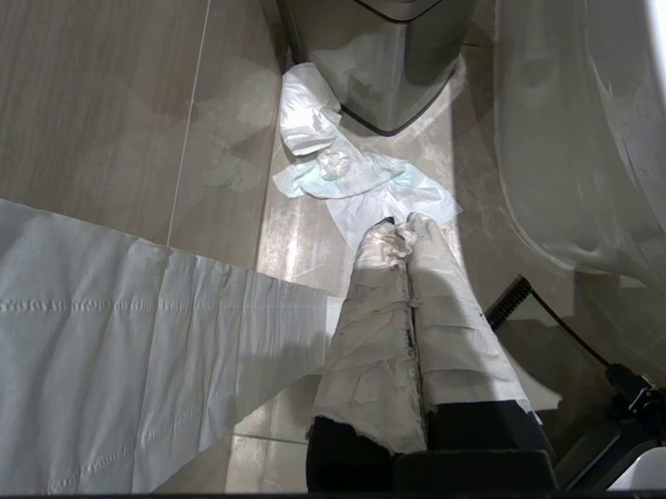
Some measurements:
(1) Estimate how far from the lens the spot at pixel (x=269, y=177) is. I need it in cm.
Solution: Approx. 69.6cm
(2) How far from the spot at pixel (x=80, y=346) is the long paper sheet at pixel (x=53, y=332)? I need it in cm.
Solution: Approx. 1.5cm
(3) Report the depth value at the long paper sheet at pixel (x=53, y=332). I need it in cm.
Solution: Approx. 13.3cm
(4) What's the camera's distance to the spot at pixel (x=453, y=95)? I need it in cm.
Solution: Approx. 72.4cm
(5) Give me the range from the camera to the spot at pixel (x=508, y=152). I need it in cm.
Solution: Approx. 68.1cm
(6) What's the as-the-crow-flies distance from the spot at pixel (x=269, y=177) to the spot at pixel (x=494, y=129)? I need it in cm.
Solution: Approx. 36.4cm
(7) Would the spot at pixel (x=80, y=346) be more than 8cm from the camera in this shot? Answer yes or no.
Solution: Yes
